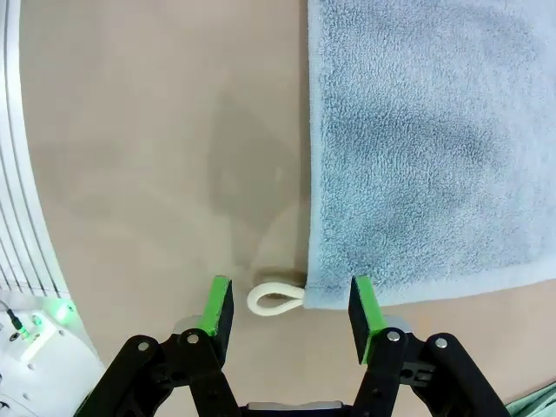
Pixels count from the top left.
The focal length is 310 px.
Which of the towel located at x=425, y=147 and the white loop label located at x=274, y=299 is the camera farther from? The white loop label
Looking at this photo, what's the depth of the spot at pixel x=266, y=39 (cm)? About 12.5 cm
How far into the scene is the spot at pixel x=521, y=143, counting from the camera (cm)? About 13.8 cm
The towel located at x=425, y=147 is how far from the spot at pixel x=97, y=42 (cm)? About 17.2 cm
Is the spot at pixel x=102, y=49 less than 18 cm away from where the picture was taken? Yes
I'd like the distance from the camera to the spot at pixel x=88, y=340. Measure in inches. About 14.6 in
